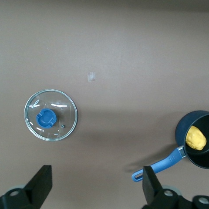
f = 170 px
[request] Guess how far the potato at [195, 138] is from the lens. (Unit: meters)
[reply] roughly 0.512 meters
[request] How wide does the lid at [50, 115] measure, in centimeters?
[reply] roughly 17.2 centimeters
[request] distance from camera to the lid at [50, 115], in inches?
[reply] roughly 19.8 inches
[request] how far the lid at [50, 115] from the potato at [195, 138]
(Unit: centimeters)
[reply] roughly 44.5 centimeters
